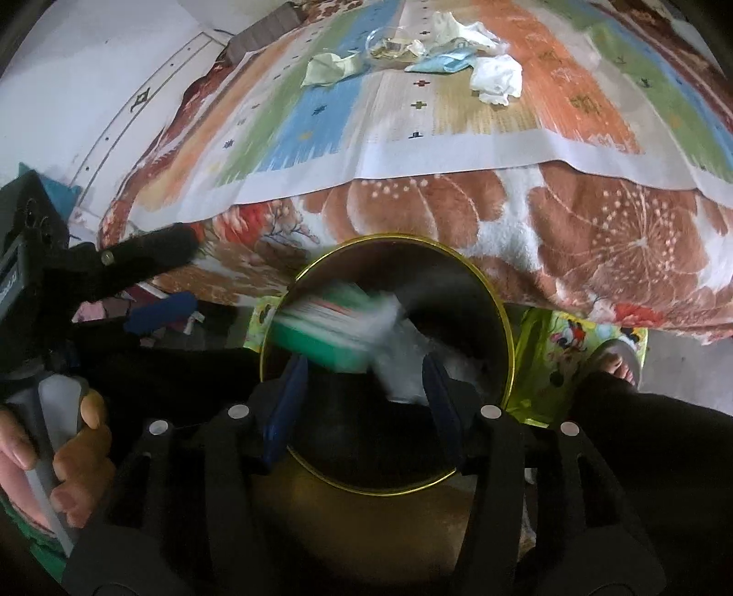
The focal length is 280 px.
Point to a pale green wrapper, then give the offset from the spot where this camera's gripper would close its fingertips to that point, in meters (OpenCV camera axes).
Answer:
(330,68), offset (-0.049, -0.357, 0.185)

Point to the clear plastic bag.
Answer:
[403, 361]

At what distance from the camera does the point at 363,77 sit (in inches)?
12.62

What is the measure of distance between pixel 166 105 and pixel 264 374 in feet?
4.208

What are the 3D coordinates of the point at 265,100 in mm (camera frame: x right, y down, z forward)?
(-189, -367, 431)

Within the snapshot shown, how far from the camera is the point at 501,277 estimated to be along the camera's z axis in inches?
9.96

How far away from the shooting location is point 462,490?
236 millimetres

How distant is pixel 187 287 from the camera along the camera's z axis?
679mm

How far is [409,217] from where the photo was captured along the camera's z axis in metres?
0.241

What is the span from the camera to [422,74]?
10.81 inches

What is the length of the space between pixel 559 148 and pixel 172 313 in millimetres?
322

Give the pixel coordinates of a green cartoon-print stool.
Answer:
[563, 339]

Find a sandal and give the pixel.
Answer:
[614, 361]

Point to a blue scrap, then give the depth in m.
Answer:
(439, 63), 0.249 m

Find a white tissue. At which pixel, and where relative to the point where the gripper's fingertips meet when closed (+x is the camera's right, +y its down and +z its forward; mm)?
(496, 77), offset (135, -254, 73)

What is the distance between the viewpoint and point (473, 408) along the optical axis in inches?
3.25

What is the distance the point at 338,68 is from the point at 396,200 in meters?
0.251

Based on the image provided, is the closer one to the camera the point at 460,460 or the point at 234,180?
the point at 460,460

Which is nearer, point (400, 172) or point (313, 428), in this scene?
point (400, 172)

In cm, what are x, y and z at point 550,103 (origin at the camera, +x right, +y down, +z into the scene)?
(18.9, -18.8, 19.0)

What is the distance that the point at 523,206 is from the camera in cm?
19.3

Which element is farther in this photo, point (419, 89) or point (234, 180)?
point (234, 180)

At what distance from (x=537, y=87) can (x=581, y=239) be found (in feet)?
0.592
